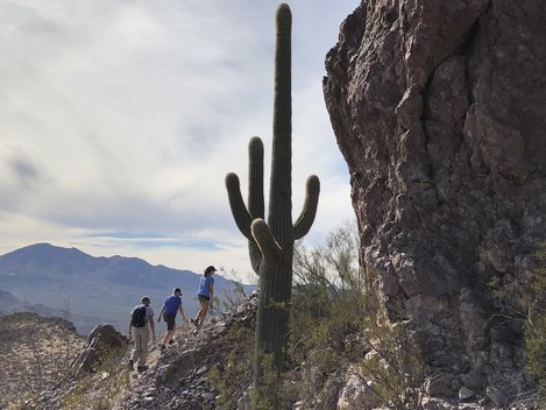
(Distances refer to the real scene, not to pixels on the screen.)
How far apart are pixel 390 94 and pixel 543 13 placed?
2.42 meters

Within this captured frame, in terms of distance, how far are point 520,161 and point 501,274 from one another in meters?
1.59

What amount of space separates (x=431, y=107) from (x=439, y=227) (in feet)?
6.06

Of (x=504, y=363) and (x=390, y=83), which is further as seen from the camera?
(x=390, y=83)

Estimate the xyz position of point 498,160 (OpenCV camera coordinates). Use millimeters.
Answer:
(3157, -617, 8025)

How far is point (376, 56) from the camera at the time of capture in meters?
9.73

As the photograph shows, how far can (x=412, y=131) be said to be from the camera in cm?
886

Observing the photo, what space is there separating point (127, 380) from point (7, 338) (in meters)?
12.7

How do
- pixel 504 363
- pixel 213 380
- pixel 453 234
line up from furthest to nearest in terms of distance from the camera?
pixel 213 380, pixel 453 234, pixel 504 363

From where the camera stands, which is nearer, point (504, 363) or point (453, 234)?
point (504, 363)

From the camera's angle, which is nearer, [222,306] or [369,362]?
[369,362]

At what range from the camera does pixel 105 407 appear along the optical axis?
9.67 meters

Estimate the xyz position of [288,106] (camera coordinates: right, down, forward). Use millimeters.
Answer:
(294, -1849, 11061)

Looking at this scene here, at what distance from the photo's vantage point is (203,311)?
1400 centimetres

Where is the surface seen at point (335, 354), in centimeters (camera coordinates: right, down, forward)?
(96, 227, 857)

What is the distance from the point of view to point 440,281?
7.86 m

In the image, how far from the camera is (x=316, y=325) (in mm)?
9704

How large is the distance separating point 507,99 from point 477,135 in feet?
2.06

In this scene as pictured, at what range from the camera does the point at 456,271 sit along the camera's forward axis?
7.97 meters

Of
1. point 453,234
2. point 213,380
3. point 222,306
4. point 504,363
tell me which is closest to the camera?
point 504,363

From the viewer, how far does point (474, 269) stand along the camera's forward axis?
315 inches

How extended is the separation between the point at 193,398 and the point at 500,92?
7841 mm

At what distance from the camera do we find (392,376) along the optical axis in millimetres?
7100
